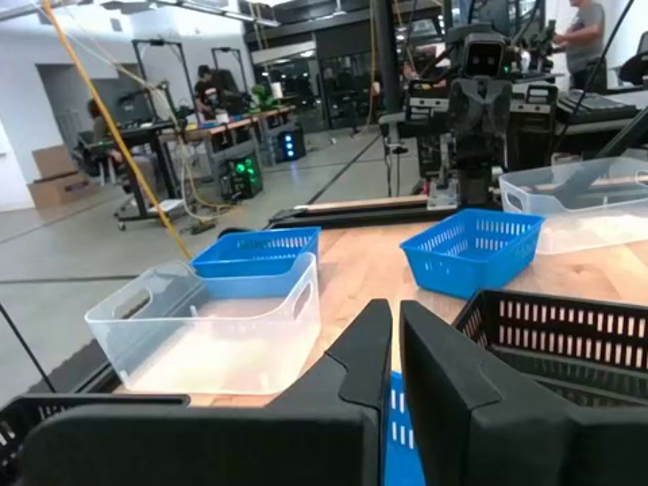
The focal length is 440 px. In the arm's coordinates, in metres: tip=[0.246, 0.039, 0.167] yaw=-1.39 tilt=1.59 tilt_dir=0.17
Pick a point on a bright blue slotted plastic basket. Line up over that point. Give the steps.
Bright blue slotted plastic basket: pixel (397, 461)
Going straight down, the gripper lands: below the image
Offset right in the image ≈ -0.007 m
Offset up in the image ≈ 0.120 m
Image right, in the arm's axes = (cos(yaw), sin(yaw)) = (cos(-1.39), sin(-1.39)) = (0.180, -0.984)
Image up, in the arm's axes = (-sin(yaw), cos(yaw)) = (0.984, 0.180)
Move = offset right × image right + offset up × image up = -0.007 × (0.180, -0.984) + 0.120 × (0.984, 0.180) = (0.117, 0.028) m
New position = tip + move = (0.246, 0.039) + (0.117, 0.028) = (0.363, 0.067) m
Distance to move = √(0.117² + 0.028²) = 0.120 m
Lined up before the move (within 0.02 m)? 0.120 ≥ 0.02, so no
